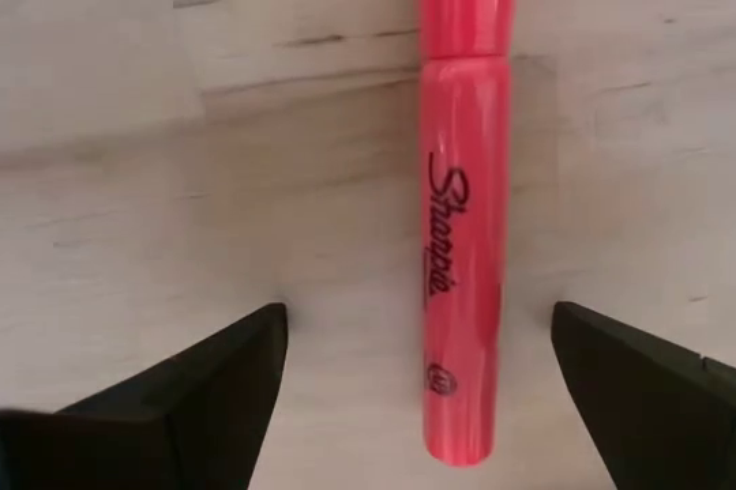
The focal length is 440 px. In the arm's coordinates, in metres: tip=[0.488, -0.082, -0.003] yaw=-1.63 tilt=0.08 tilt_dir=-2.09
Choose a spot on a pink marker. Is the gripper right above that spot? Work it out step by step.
Pink marker: at (466, 25)
Where the gripper would land: (424, 325)
Gap right in the picture ≈ 0.003 m
Gap up in the picture ≈ 0.066 m
Picture right, in the arm's axes = (cos(yaw), sin(yaw)) = (cos(-1.63), sin(-1.63)) = (-0.059, -0.998)
Picture up, in the arm's axes = (-sin(yaw), cos(yaw)) = (0.998, -0.059)
Move = gap right × picture right + gap up × picture up = 0.003 × (-0.059, -0.998) + 0.066 × (0.998, -0.059) = (0.066, -0.007) m
New position = tip + move = (0.488, -0.082) + (0.066, -0.007) = (0.554, -0.089) m
Length of the move = √(0.066² + (-0.007)²) = 0.066 m
Lined up (within 0.02 m)? 0.066 ≥ 0.02, so no
